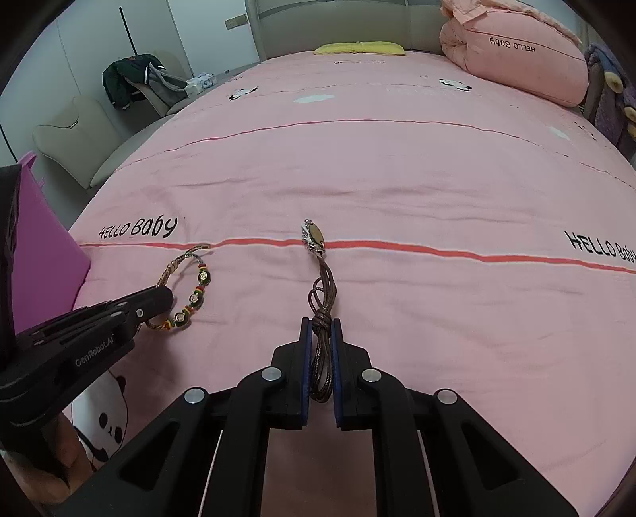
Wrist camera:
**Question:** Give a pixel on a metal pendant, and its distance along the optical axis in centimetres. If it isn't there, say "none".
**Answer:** (314, 235), 16.9 centimeters

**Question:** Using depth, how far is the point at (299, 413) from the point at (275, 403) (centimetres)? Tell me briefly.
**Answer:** Best guess: 0.9 centimeters.

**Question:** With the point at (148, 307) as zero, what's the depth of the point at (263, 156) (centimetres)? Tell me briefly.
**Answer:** 13.7 centimeters farther.

